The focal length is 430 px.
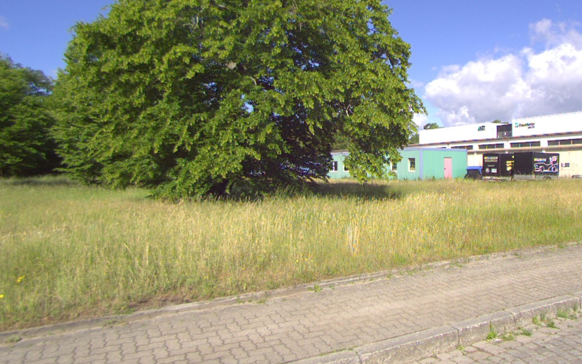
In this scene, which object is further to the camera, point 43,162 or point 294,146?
point 43,162

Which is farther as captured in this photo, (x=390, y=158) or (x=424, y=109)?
(x=424, y=109)

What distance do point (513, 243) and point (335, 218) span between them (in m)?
3.11

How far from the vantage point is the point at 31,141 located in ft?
158

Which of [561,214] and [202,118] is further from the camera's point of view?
[202,118]

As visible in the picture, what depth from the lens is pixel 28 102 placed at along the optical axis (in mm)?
47540

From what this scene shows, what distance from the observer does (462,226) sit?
7398 mm

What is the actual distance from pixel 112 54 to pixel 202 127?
4.83 meters

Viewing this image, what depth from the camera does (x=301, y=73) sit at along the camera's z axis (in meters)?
12.6

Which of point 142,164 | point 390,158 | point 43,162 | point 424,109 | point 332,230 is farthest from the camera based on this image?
point 43,162

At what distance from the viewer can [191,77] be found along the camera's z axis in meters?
15.9

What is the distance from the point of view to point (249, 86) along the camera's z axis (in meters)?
14.1

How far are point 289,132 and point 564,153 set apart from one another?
46.7 meters

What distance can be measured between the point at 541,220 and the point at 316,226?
4.59 m

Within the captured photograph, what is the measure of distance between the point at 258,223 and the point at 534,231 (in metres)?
5.06

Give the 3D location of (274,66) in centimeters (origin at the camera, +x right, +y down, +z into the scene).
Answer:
(-50, -354, 1365)

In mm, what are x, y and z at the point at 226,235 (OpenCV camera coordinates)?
(-954, 767, 6633)

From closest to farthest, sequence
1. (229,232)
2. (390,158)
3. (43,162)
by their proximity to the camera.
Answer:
(229,232), (390,158), (43,162)

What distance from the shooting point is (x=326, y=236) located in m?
6.70

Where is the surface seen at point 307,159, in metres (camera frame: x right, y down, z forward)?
(0.79, -1.03, 19.82)

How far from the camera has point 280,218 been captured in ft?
26.0

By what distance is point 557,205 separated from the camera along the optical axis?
9.55m

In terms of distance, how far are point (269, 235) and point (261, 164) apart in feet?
40.6
